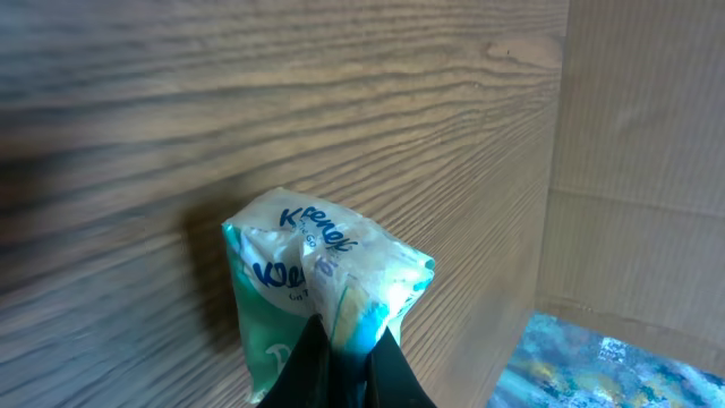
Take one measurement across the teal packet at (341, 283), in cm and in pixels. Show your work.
Physical size ≈ 5.7 cm
Edge pixels: (236, 300), (433, 269)
Size in the image = √((433 − 236)² + (300 − 269)²) = 199 px
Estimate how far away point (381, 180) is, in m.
0.190
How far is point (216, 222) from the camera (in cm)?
12.0
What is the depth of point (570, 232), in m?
0.520
